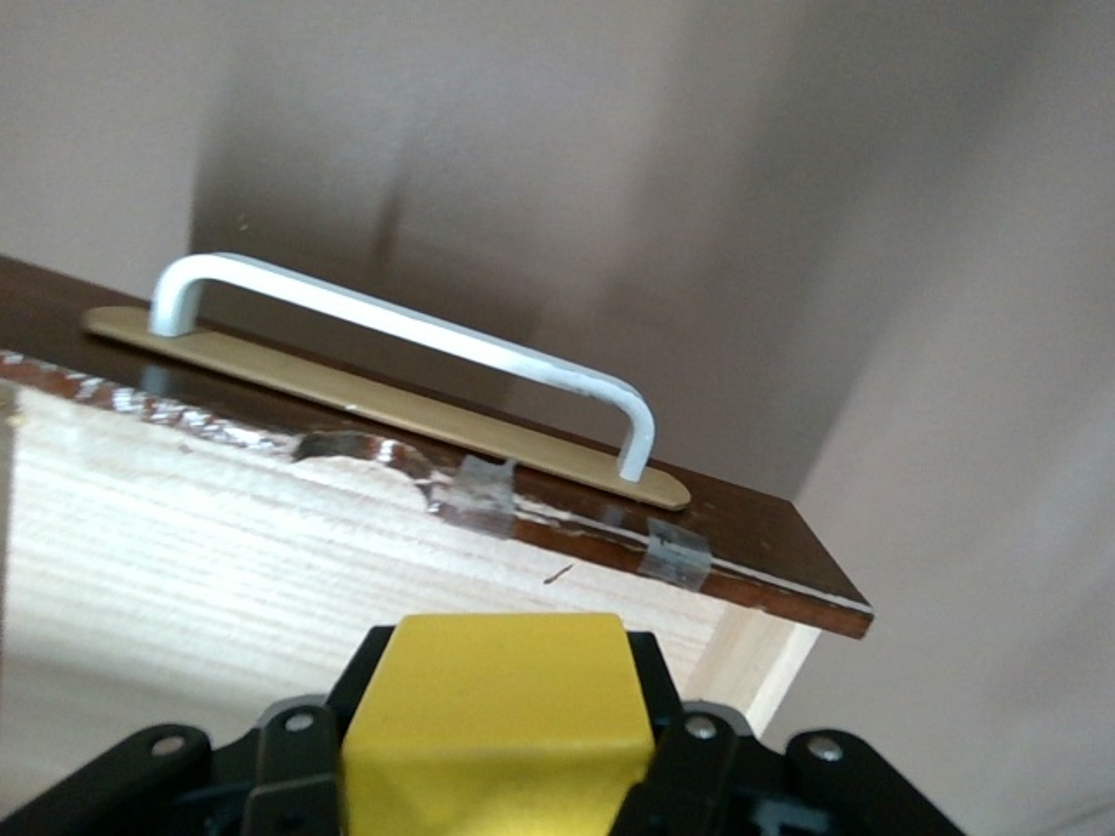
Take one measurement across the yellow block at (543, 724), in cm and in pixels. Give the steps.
Physical size ≈ 4.9 cm
Edge pixels: (351, 724), (650, 724)
Size in pixels = 650 − 351 = 299 px
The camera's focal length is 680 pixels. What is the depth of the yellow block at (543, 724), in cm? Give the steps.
Depth = focal length × physical size ÷ size in pixels = 680 × 4.9 ÷ 299 = 11.1 cm
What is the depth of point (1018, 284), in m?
0.35
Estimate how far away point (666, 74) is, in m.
0.31
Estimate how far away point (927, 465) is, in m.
0.39
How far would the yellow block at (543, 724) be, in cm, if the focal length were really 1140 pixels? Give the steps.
Depth = focal length × physical size ÷ size in pixels = 1140 × 4.9 ÷ 299 = 18.7 cm
